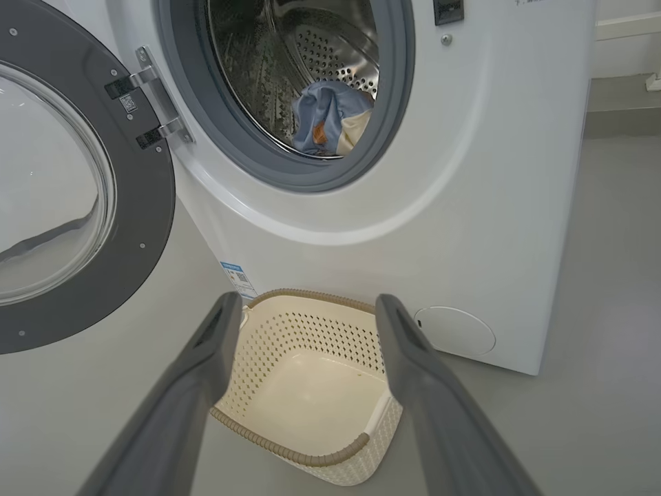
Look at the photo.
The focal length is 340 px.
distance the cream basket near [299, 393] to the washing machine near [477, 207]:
0.390 m
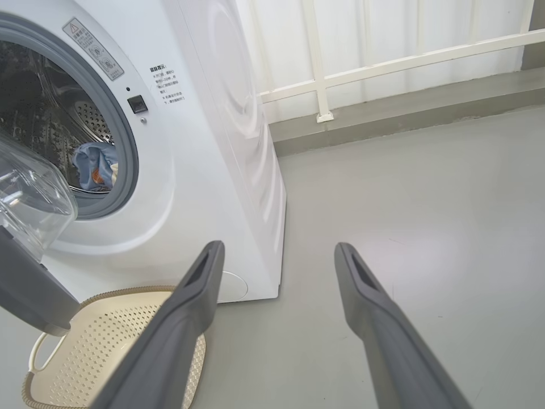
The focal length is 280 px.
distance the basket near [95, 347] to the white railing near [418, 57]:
1.322 m
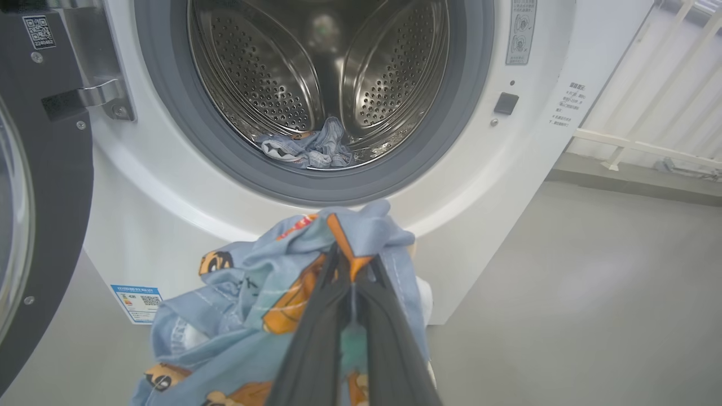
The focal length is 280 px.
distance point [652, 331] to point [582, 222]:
0.434 m
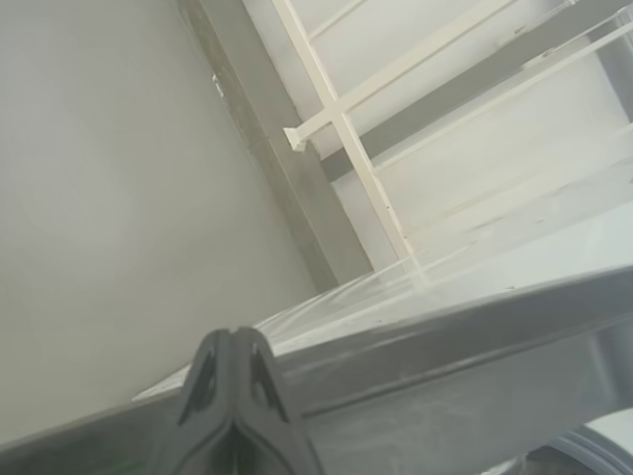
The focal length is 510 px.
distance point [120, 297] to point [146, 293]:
0.047 m
